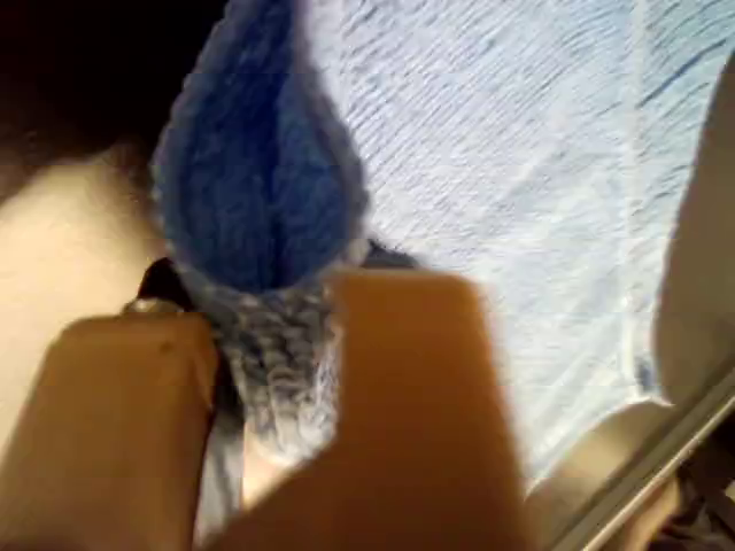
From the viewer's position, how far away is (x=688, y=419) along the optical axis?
60.7 cm
